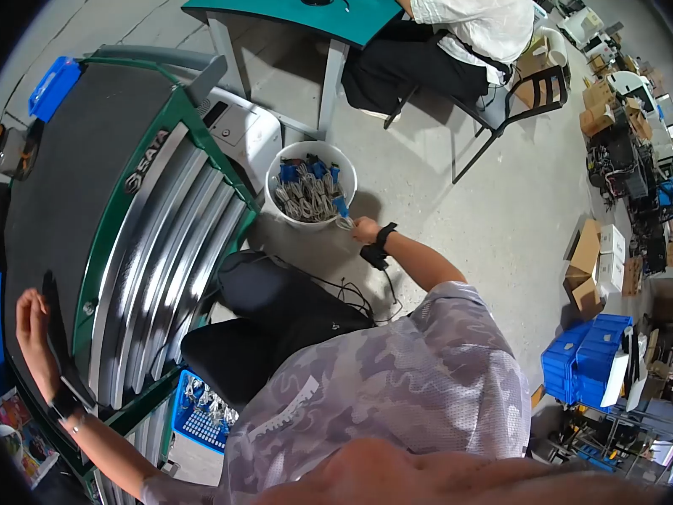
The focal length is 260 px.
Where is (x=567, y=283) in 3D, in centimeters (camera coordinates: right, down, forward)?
(162.1, 21.6, 126.7)

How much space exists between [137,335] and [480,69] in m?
1.26

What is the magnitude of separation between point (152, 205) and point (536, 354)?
2.14 m

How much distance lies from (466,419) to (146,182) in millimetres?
457

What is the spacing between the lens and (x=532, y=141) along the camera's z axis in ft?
4.51

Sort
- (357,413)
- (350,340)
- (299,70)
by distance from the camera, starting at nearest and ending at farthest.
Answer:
(357,413) < (350,340) < (299,70)

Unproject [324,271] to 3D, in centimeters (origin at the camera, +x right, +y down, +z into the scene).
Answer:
(-5.2, 8.5, 115.0)

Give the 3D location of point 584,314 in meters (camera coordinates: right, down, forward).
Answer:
(1.789, 0.451, 1.174)

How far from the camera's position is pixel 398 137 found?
1.21 metres

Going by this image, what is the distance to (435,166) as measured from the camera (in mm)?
1226

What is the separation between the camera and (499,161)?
1303mm

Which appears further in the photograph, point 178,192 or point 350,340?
point 178,192

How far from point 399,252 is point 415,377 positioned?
13.11 inches

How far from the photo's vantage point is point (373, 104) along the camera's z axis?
3.662 ft

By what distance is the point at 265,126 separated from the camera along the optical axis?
0.75 m

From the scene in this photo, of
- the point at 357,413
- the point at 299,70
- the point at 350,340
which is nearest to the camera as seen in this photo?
the point at 357,413

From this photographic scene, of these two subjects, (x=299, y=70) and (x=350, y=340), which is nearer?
(x=350, y=340)

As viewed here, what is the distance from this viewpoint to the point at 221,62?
0.955 feet

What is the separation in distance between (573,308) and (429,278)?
1.78m

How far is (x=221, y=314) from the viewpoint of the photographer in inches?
42.40

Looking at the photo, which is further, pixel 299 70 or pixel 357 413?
pixel 299 70

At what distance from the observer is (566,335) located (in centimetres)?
121.0

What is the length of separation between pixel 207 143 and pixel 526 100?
7.206 feet
